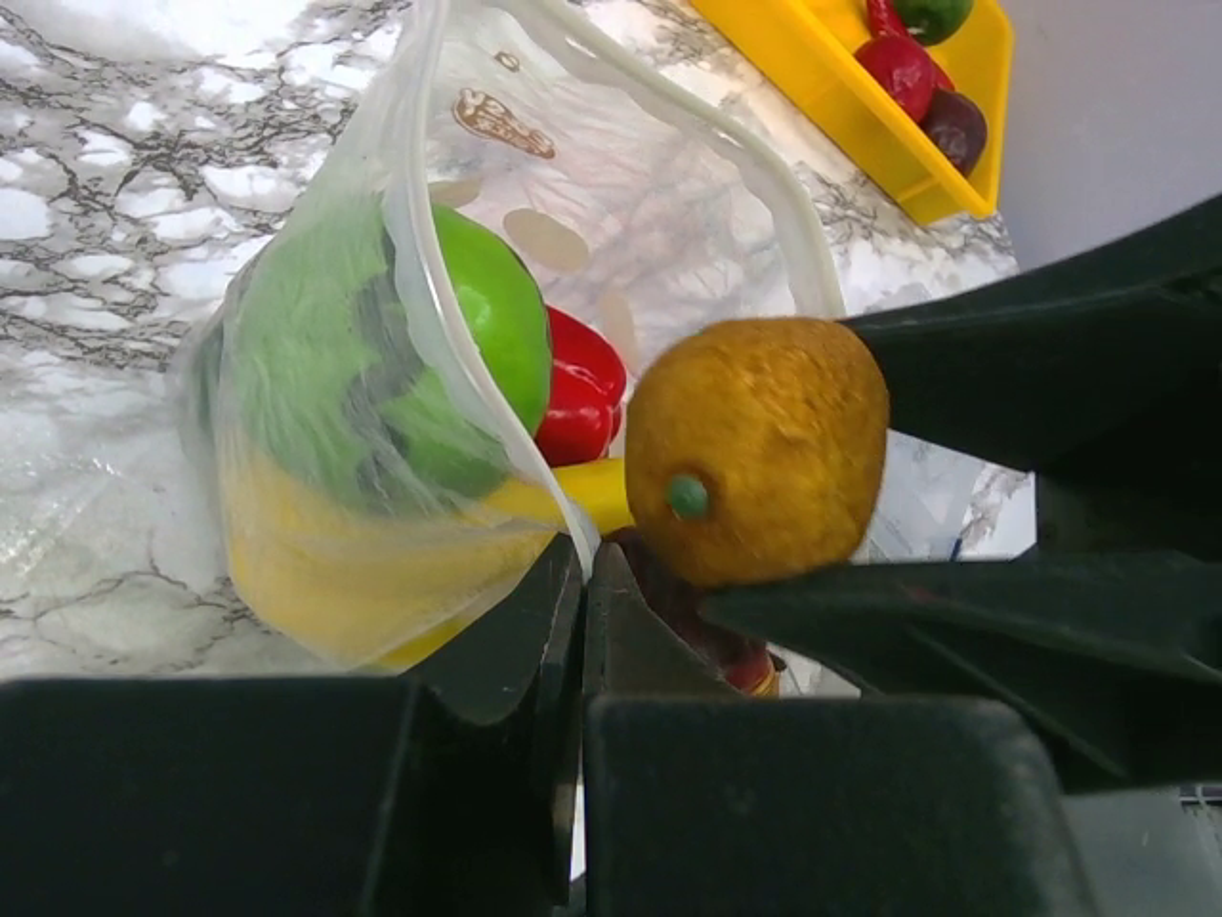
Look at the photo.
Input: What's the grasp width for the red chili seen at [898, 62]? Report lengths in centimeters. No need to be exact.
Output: 4 cm
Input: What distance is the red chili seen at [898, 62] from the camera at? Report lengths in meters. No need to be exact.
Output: 0.57 m
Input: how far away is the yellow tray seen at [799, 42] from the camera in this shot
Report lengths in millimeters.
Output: 534 mm
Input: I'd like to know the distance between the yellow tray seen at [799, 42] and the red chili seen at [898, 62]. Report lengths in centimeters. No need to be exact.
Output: 9 cm
